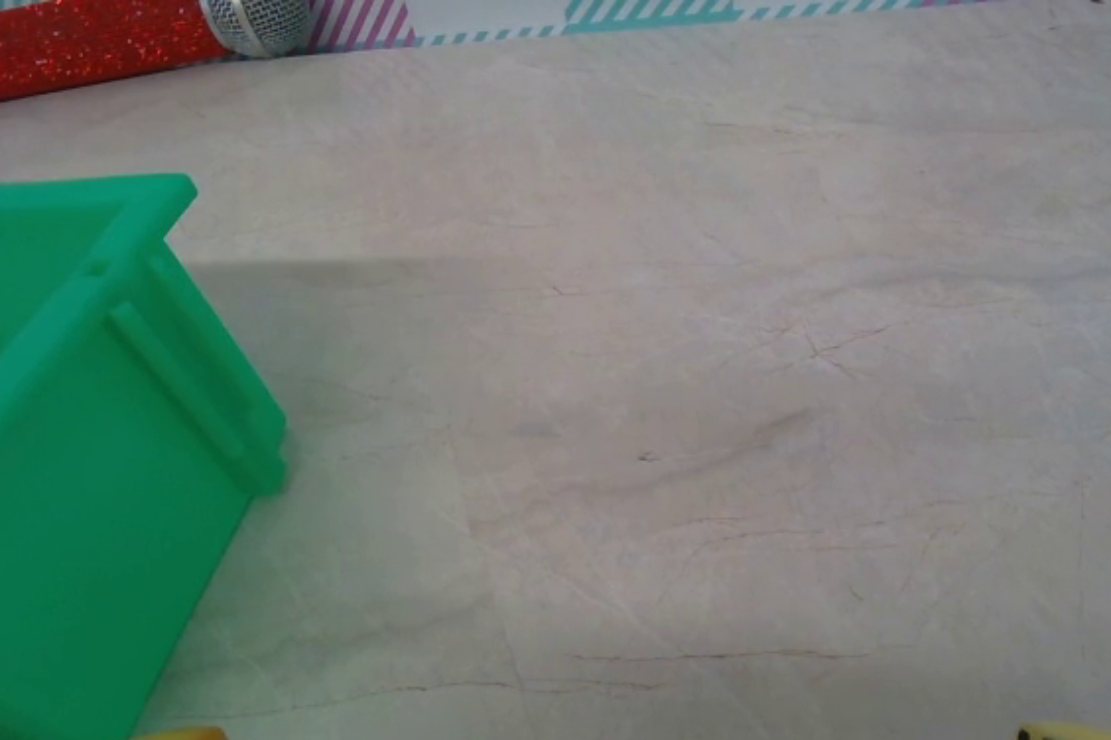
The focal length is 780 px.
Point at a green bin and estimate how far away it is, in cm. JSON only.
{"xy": [132, 424], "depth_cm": 16.7}
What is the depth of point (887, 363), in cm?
21.5
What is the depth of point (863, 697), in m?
0.159
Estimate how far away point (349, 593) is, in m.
0.194
